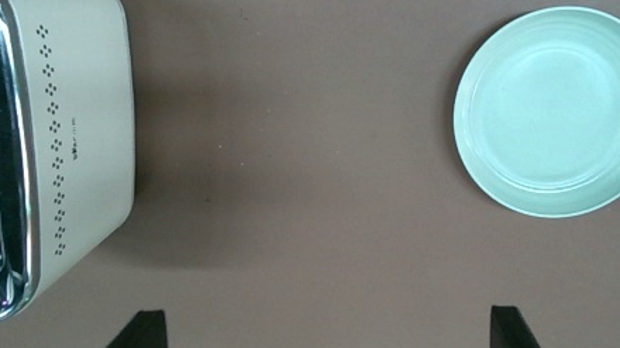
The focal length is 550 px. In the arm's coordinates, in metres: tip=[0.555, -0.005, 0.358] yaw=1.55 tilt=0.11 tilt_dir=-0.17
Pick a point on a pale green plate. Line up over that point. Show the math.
Pale green plate: pixel (561, 112)
Going straight down, the gripper lands at: (362, 103)
Offset right in the picture ≈ 0.189 m
Offset up in the picture ≈ -0.010 m
Picture right, in the arm's axes = (cos(yaw), sin(yaw)) = (cos(1.55), sin(1.55)) = (0.021, 1.000)
Picture up, in the arm's axes = (-sin(yaw), cos(yaw)) = (-1.000, 0.021)
Move = offset right · picture right + offset up · picture up = 0.189 · (0.021, 1.000) + (-0.010) · (-1.000, 0.021) = (0.014, 0.189) m
Goal = tip + move = (0.555, -0.005) + (0.014, 0.189) = (0.569, 0.184) m
Distance to move = √(0.014² + 0.189²) = 0.190 m
Lined up before moving (within 0.02 m)? 0.190 ≥ 0.02, so no
